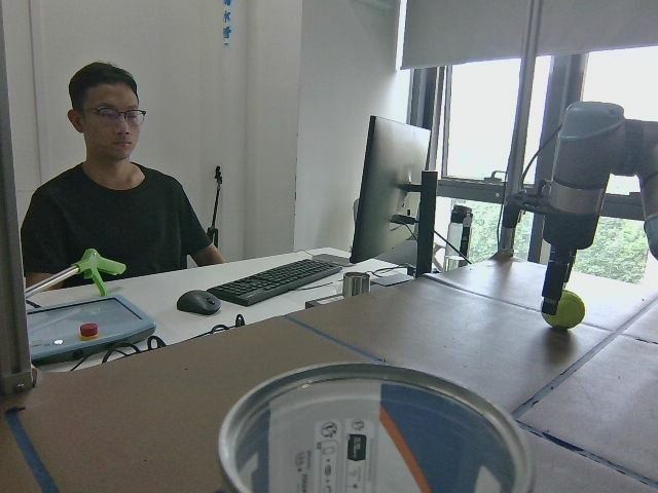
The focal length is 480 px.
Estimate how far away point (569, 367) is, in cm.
66.1
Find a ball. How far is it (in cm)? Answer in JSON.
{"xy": [570, 315], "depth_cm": 78.0}
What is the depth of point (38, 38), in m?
2.086
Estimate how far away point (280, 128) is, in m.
2.396
